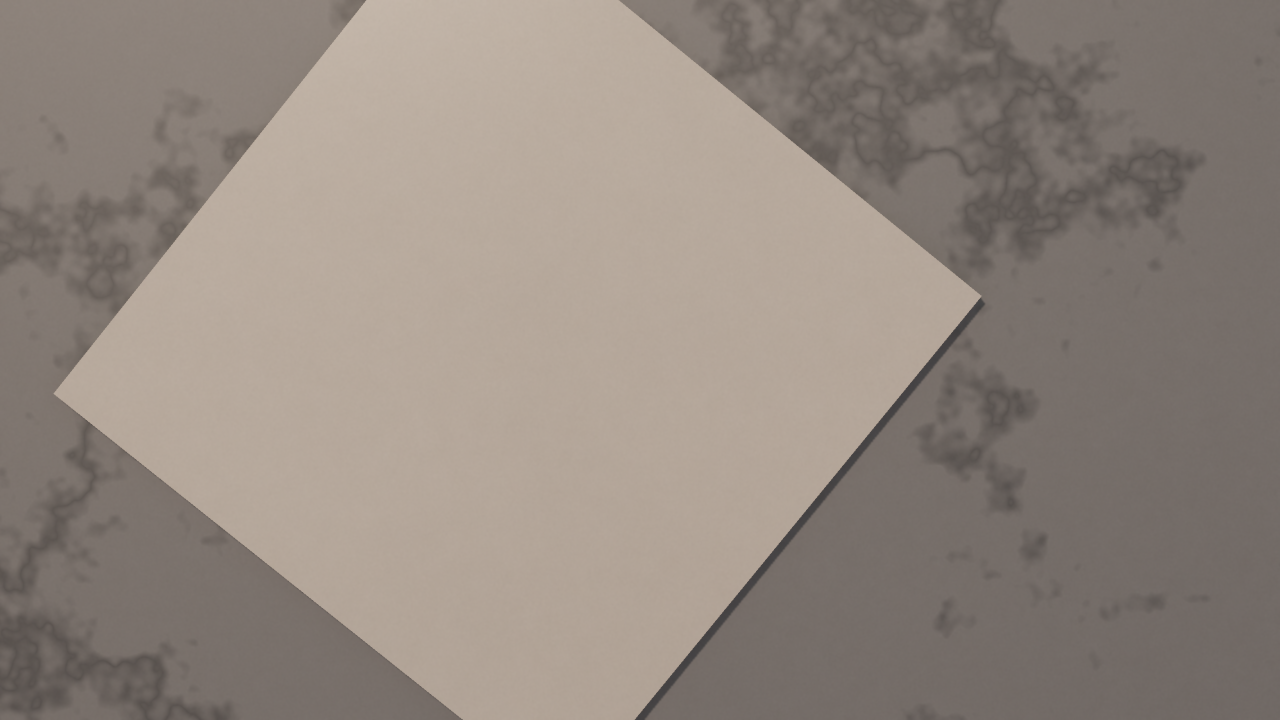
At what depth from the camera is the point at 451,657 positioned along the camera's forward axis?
0.398 meters

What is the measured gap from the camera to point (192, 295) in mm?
394

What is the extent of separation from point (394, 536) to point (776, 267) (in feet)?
0.254

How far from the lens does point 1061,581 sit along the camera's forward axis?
1.316ft

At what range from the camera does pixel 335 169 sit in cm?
39.3

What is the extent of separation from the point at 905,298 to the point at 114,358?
131mm

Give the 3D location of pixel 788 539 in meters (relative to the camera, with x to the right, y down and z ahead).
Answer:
(0.025, 0.030, 0.401)

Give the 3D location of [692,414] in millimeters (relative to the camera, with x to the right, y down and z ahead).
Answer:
(9, 9, 396)

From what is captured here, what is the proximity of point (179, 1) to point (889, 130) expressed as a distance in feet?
0.391

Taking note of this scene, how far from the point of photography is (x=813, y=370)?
1.296 ft

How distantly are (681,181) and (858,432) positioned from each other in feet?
0.167

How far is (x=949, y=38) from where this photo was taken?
0.395 meters

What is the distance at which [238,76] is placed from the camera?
39.5 centimetres

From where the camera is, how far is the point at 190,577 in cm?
40.1

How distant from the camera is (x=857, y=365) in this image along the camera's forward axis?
0.395m

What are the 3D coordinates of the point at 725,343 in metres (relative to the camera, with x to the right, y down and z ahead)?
(0.014, -0.003, 0.395)

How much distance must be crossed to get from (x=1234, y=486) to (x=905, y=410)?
0.057 metres
